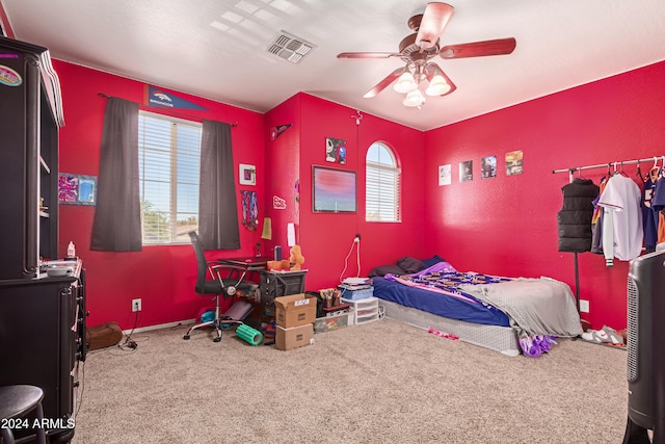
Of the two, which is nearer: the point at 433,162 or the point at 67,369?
the point at 67,369

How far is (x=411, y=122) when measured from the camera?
488 cm

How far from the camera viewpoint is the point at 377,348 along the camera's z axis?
296cm

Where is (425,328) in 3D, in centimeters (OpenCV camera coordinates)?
(102, 116, 353)

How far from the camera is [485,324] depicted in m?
2.98

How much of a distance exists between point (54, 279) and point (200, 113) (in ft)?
9.41

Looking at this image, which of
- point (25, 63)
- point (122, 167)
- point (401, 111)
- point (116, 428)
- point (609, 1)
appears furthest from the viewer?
point (401, 111)

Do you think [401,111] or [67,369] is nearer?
[67,369]

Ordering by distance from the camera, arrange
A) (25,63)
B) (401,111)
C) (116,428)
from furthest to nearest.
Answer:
(401,111)
(116,428)
(25,63)

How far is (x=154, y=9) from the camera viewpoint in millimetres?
2359

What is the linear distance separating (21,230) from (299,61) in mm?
2526

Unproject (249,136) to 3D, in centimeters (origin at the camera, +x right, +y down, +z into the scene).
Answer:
(-110, -113, 430)

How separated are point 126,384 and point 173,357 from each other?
1.64 feet

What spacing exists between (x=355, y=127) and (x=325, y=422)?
3.51 meters

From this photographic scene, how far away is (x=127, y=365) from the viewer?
2.59 m

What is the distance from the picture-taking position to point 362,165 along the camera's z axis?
4.41 metres

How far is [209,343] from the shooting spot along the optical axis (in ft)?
10.1

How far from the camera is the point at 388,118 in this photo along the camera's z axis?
471cm

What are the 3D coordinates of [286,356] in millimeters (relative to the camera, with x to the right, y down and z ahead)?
(-401, 1164, 2807)

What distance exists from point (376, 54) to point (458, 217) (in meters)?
3.03

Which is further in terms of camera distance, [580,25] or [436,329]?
[436,329]

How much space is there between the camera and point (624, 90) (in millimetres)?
3234

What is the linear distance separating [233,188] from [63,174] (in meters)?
1.62
